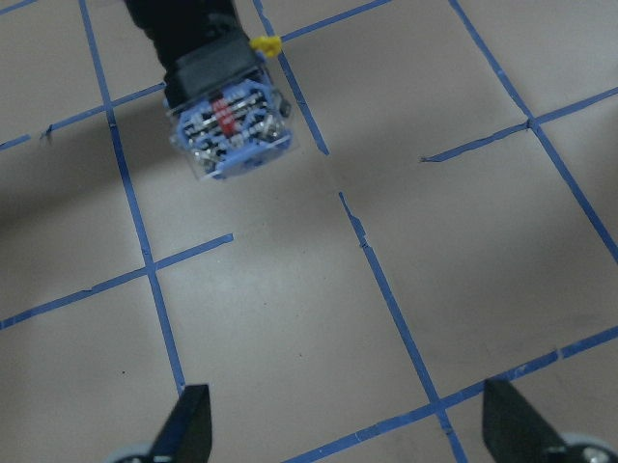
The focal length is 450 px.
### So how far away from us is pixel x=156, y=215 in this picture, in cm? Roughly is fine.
Approximately 54 cm.

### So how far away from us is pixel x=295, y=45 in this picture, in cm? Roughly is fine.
Approximately 59 cm.

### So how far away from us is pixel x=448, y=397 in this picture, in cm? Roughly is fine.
Approximately 44 cm.

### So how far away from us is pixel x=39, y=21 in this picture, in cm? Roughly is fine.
Approximately 66 cm.

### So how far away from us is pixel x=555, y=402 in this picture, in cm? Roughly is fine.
Approximately 43 cm.

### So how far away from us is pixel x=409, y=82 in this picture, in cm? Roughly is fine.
Approximately 56 cm.

